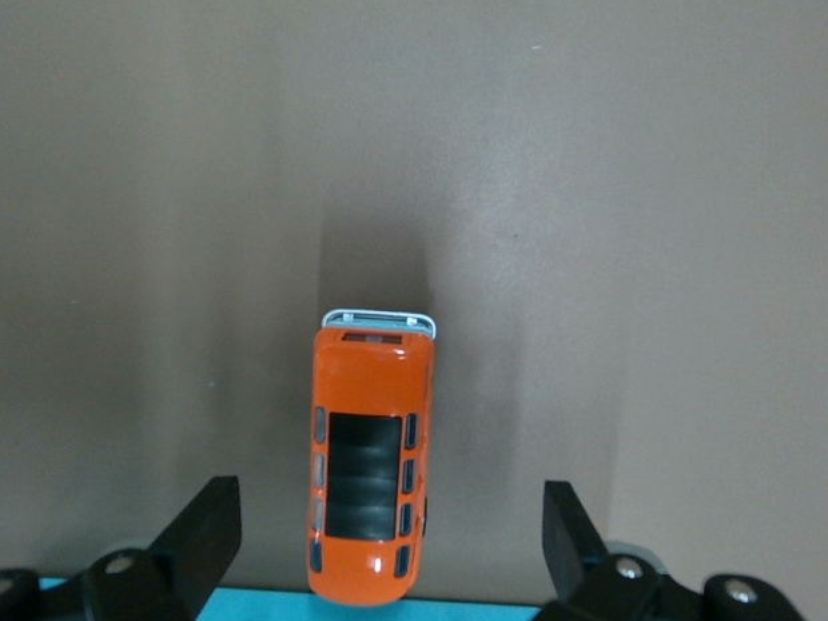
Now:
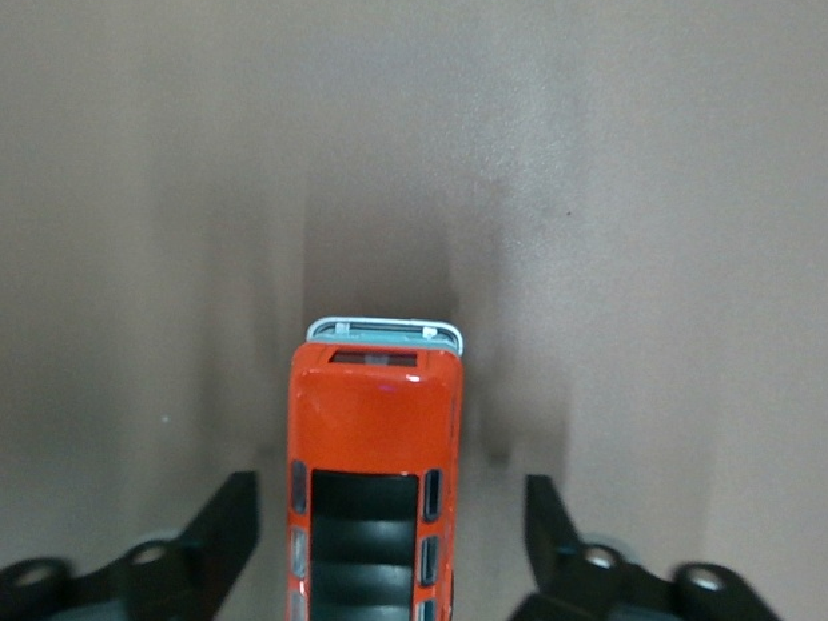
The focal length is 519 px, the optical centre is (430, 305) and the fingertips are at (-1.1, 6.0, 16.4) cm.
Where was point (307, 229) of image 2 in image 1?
[321, 243]
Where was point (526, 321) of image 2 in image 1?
[484, 313]
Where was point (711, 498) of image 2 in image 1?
[619, 448]
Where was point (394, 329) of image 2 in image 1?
[386, 318]
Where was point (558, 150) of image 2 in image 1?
[509, 189]
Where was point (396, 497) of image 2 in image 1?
[386, 432]
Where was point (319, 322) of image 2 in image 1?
[331, 312]
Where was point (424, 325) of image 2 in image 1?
[407, 316]
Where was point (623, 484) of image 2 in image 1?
[554, 436]
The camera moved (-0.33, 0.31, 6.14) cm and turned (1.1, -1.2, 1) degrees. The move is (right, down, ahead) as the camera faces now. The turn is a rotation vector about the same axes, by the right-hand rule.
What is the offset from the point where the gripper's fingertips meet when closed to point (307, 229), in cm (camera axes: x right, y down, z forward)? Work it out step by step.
In image 1: (321, 243)
Lens distortion: small
Corrected for the turn = (321, 243) rotated by (-1.1, 1.2, -1) degrees = (332, 255)
Shift in y = 255 - 229 = 26 px
Pixels from centre = 255 - 305 = -50 px
Depth = (focal length · move down - pixels from centre · move ahead) / shift = (519 · 0.31 - (-50) · 6.14) / 26 = (160.89 - (-307)) / 26 = 467.89 / 26 = 18.0 cm
Right of the camera = (x - centre x) · depth / focal length = (307 - 430) · 18.0 / 519 = -4.3 cm
Down from the camera = (y - centre y) · depth / focal length = (229 - 305) · 18.0 / 519 = -2.6 cm
Offset = (right, down, depth) - fingertips = (-4.3, -2.6, 18.0) - (-1.1, 6.0, 16.4) = (-3.2, -8.6, 1.6) cm
Between the fingers? no
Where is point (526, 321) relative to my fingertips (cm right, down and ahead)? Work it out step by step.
In image 1: (484, 313)
Lens distortion: small
Corrected for the turn = (484, 313) rotated by (-1.1, 1.2, -1) degrees = (495, 322)
Shift in x = 495 - 526 = -31 px
Pixels from centre = 495 - 430 = 65 px
Depth = (focal length · move right - pixels from centre · move ahead) / shift = (519 · (-0.33) - 65 · 6.14) / (-31) = (-171.27 - 399.1) / (-31) = -570.37 / (-31) = 18.4 cm
Right of the camera = (x - centre x) · depth / focal length = (526 - 430) · 18.4 / 519 = 3.4 cm
Down from the camera = (y - centre y) · depth / focal length = (321 - 305) · 18.4 / 519 = 0.6 cm
Offset = (right, down, depth) - fingertips = (3.4, 0.6, 18.4) - (-1.1, 6.0, 16.4) = (4.5, -5.4, 2.0) cm
Between the fingers? no
